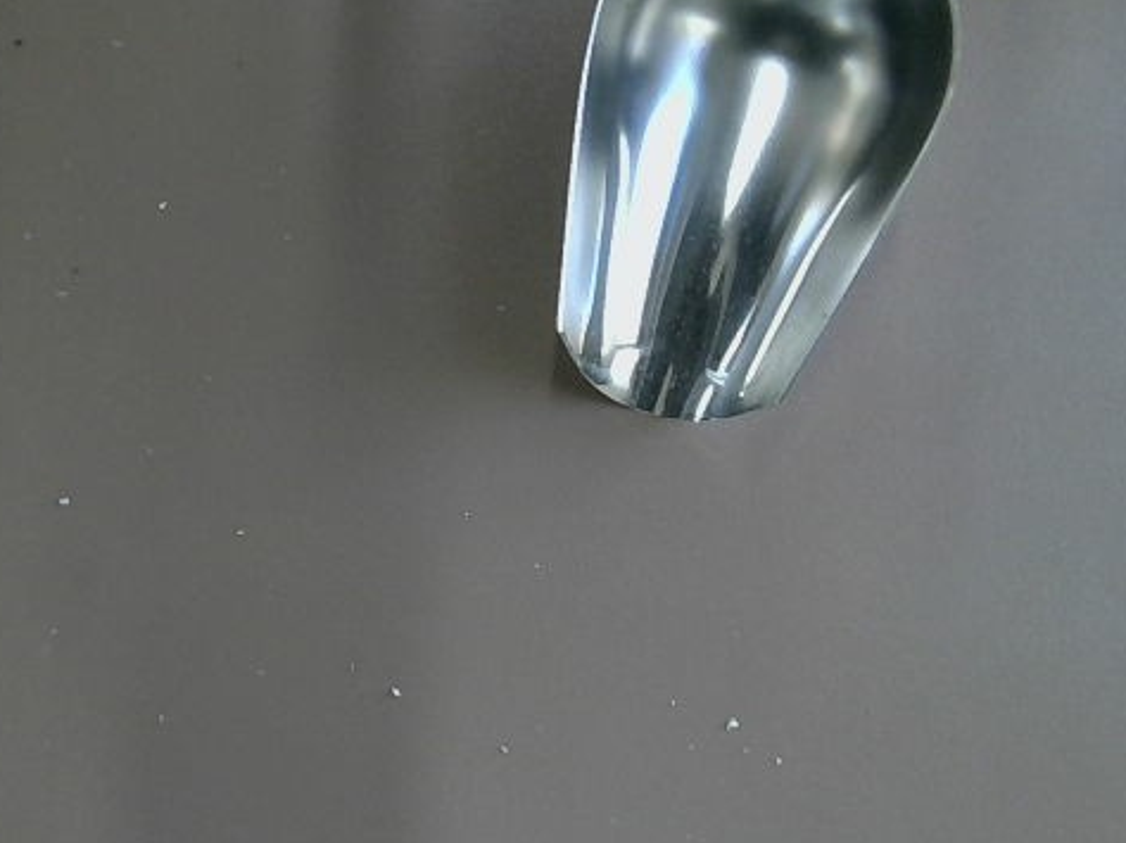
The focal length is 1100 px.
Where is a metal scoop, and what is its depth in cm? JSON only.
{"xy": [761, 162], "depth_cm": 30.8}
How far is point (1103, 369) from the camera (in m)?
0.329
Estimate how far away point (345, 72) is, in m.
0.336
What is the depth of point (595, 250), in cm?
31.2
